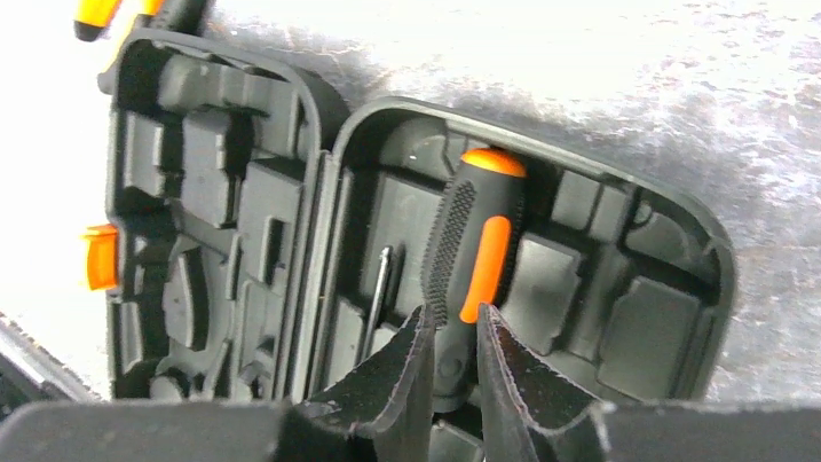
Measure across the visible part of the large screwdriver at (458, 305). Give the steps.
Physical size: about 10.0 cm
Edges: (436, 410), (492, 149)
Size in the image = sqrt((492 - 436)^2 + (410 - 149)^2) = 267 px
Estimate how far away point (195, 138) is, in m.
0.23
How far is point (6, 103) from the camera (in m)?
0.38
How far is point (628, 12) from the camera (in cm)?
15.9
